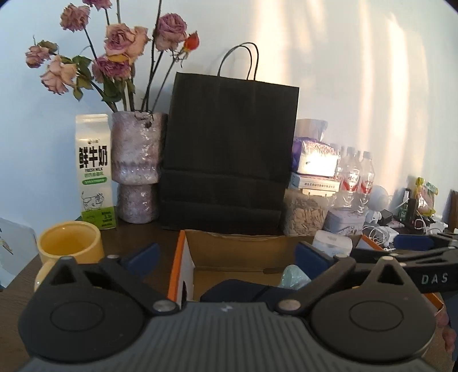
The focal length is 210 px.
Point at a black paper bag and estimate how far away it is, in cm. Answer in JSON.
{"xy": [229, 154], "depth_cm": 42.2}
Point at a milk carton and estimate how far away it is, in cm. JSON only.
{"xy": [93, 172], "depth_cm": 35.2}
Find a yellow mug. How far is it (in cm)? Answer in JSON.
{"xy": [69, 243], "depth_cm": 24.8}
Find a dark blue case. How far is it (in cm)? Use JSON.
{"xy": [238, 290], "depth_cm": 23.7}
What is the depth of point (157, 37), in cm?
28.2
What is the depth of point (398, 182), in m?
0.611
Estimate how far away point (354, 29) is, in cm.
44.4
